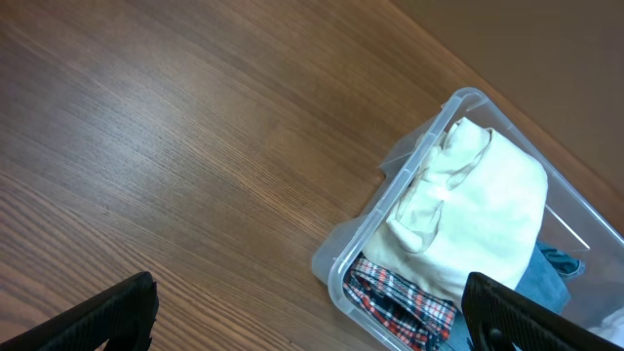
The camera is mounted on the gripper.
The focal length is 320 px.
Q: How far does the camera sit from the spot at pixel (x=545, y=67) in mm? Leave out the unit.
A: 469
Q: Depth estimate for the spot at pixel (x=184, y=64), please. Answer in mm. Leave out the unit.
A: 394
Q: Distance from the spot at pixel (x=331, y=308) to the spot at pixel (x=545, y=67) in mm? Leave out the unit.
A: 467
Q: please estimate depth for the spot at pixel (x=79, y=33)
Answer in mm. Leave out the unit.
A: 364
